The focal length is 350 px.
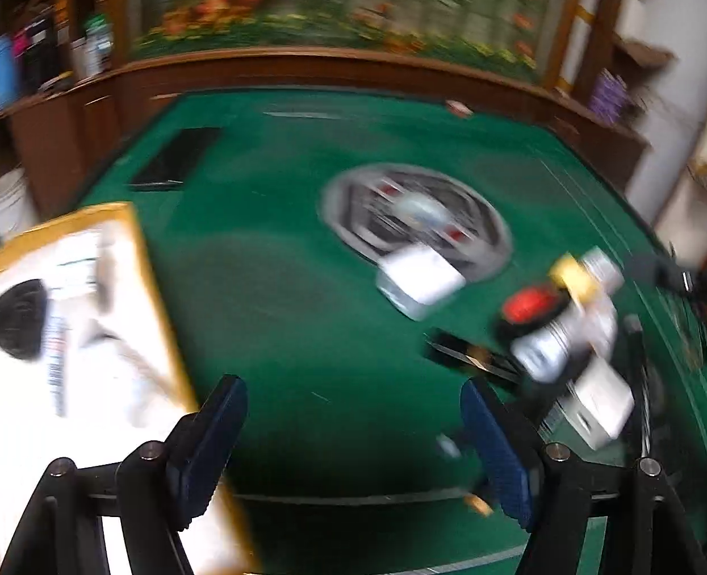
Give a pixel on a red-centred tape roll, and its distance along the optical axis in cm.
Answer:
(529, 305), 22.9 cm

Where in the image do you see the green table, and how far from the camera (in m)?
(301, 321), 0.241 m

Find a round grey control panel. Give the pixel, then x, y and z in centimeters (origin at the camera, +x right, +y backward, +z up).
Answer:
(415, 218), at (6.2, -33.7, 6.8)

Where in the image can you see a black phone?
[174, 158]

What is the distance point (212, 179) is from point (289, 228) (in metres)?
0.129

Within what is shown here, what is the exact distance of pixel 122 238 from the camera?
228 mm

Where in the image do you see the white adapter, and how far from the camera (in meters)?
(418, 281), 0.243 meters

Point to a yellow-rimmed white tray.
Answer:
(154, 292)

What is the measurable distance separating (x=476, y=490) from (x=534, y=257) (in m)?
0.241

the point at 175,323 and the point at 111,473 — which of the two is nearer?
the point at 111,473

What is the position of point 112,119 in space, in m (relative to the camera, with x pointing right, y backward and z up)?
(-0.995, -1.058, 0.693)

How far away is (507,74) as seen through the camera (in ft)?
3.754

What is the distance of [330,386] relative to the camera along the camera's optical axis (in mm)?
209

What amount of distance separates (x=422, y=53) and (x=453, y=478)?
1.384 meters

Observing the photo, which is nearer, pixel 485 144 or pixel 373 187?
pixel 373 187

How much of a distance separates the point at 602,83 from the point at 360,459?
166.9 centimetres

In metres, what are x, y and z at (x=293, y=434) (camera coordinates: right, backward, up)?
(-0.034, -0.185, -0.084)

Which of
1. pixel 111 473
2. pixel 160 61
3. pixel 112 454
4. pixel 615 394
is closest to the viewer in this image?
pixel 111 473

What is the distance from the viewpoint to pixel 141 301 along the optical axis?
20.2 centimetres

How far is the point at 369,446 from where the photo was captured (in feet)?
0.607

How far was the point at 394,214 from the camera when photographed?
1.110 ft

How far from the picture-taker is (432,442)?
0.190 meters

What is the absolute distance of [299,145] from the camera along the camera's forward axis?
42.6 cm
